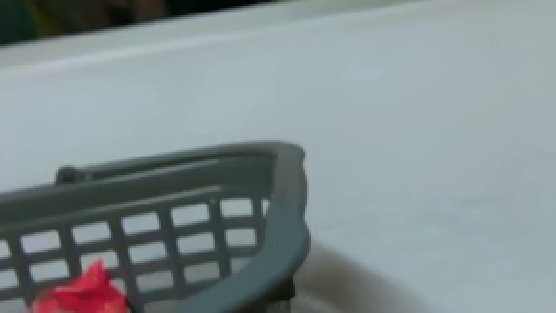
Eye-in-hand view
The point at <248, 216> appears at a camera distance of 47.4 cm.
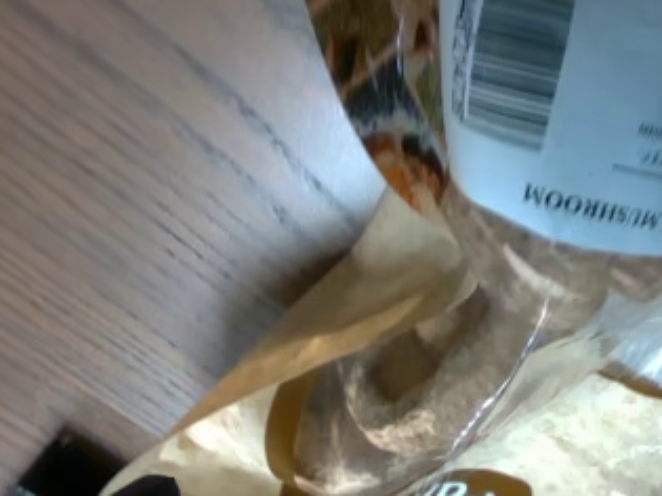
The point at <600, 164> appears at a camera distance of 8.5 cm.
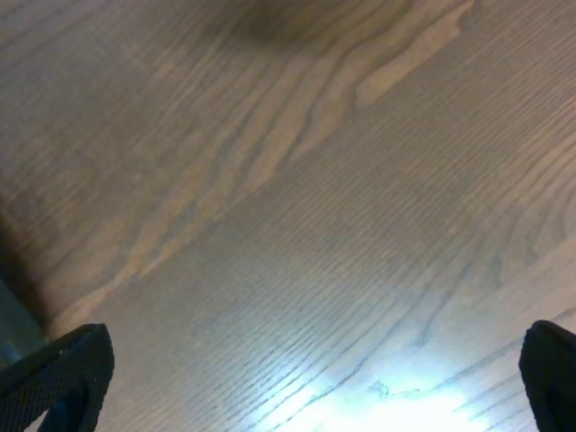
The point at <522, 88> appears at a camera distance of 28.9 cm.
